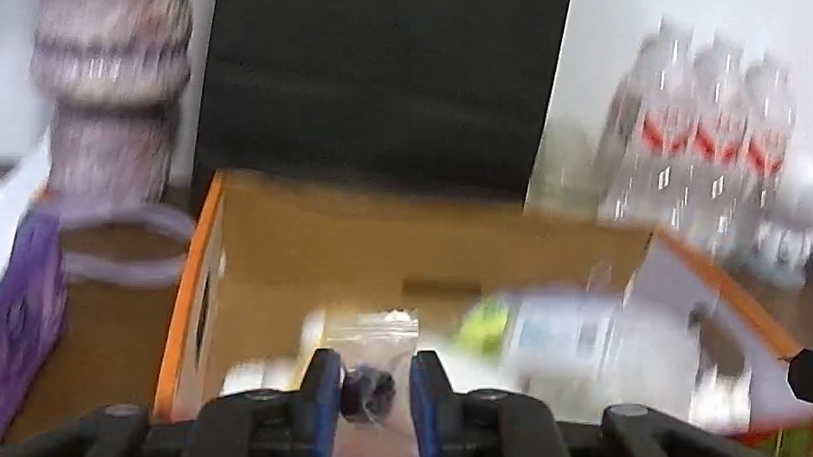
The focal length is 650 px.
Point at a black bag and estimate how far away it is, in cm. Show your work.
Location: (390, 11)
Opposite edges: (216, 1), (556, 59)
Apparent span = √((556 − 216)² + (59 − 1)²) = 345 px
Actual span ≈ 25.2 cm
Distance from the camera = focal length × actual span / apparent span = 650 × 25.2 / 345 = 47.5 cm
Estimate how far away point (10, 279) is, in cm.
27.1
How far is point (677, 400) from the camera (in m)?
0.28
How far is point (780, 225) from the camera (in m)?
0.61
